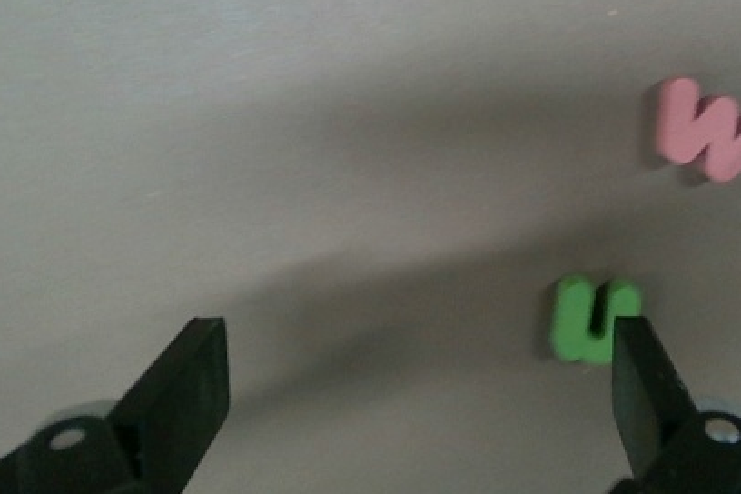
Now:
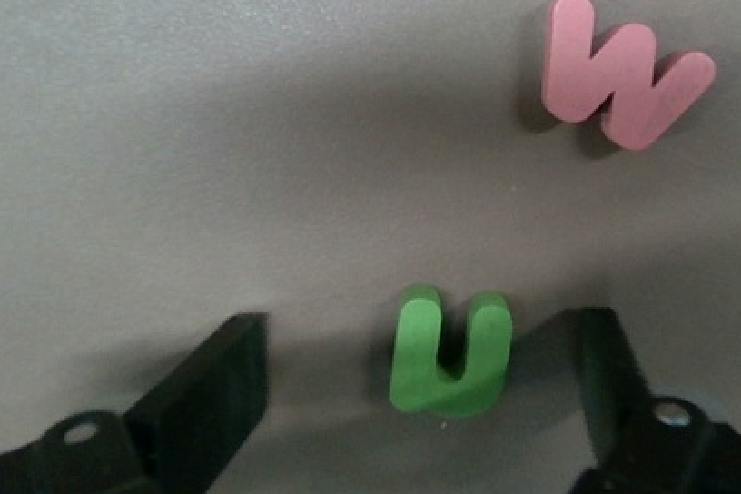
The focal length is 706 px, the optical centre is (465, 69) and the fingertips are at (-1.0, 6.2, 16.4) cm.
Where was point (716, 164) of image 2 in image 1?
out of view
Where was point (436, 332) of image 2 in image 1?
[589, 305]
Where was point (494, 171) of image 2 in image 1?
[624, 196]
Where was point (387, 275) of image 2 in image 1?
[550, 267]
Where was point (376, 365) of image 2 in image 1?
[541, 329]
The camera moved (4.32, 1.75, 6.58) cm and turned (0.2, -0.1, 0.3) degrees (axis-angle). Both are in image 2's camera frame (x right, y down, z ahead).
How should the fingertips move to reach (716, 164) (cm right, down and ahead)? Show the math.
In image 1: out of view, so can't triangulate
Depth: about 15.2 cm
Right of the camera = (x - centre x) * depth / focal length = (716 - 465) * 15.2 / 706 = 5.4 cm
Down from the camera = (y - centre y) * depth / focal length = (164 - 69) * 15.2 / 706 = 2.0 cm
From the fingertips = (right, down, depth) - fingertips = (5.4, 2.0, 15.2) - (-1.0, 6.2, 16.4) = (6.4, -4.2, -1.2) cm
Between the fingers? no
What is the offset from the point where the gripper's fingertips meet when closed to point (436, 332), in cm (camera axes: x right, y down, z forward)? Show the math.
In image 1: (589, 305)
Lens distortion: small
Corrected for the turn = (589, 305) rotated by (-0.2, 0.1, -0.3) degrees = (592, 307)
Disparity in x = 592 - 436 = 156 px
Pixels from centre = 592 - 465 = 127 px
Depth = (focal length * move right - pixels from centre * move ahead) / disparity = (706 * 4.32 - 127 * 6.58) / 156 = (3049.92 - 835.66) / 156 = 2214.26 / 156 = 14.2 cm
Right of the camera = (x - centre x) * depth / focal length = (436 - 465) * 14.2 / 706 = -0.6 cm
Down from the camera = (y - centre y) * depth / focal length = (332 - 69) * 14.2 / 706 = 5.3 cm
From the fingertips = (right, down, depth) - fingertips = (-0.6, 5.3, 14.2) - (-1.0, 6.2, 16.4) = (0.4, -0.9, -2.2) cm
Between the fingers? maybe
